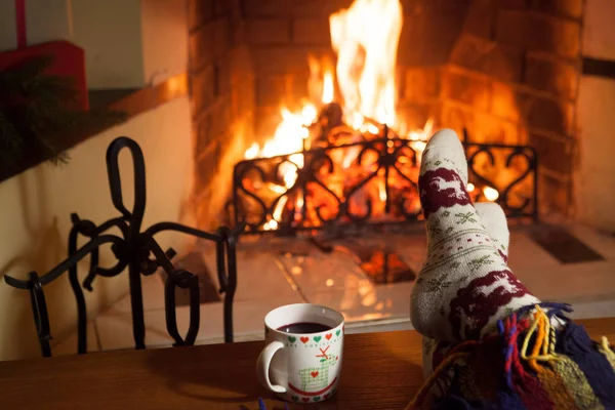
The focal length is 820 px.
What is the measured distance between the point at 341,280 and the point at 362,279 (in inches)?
1.6

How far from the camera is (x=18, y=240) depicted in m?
1.21

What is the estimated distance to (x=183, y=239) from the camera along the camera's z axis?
1726mm

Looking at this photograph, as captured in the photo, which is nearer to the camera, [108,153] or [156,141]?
[108,153]

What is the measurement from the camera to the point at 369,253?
1.73m

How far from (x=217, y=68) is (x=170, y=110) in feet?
0.79

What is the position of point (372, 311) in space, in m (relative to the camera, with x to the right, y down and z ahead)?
(0.12, 0.19, 1.47)

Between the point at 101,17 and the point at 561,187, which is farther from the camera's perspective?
the point at 561,187

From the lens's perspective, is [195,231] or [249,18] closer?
[195,231]

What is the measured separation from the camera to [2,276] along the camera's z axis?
117 cm

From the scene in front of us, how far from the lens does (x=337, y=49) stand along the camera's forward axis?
6.33 ft

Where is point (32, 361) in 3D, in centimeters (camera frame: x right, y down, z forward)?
(-26, 15, 77)

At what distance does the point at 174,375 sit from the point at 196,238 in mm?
1022

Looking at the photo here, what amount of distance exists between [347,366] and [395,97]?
1.33 metres

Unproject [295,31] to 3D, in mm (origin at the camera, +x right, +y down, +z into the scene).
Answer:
(-28, -407, 1913)

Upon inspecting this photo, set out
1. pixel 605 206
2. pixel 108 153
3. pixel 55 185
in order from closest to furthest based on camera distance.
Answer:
1. pixel 108 153
2. pixel 55 185
3. pixel 605 206

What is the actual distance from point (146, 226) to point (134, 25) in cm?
38

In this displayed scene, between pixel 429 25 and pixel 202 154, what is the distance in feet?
2.16

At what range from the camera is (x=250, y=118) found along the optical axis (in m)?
1.95

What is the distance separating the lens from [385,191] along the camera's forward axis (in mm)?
1807

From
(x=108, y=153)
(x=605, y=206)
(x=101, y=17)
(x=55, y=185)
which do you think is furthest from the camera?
(x=605, y=206)

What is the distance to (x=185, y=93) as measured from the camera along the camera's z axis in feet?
5.56

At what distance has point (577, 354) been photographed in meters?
0.58
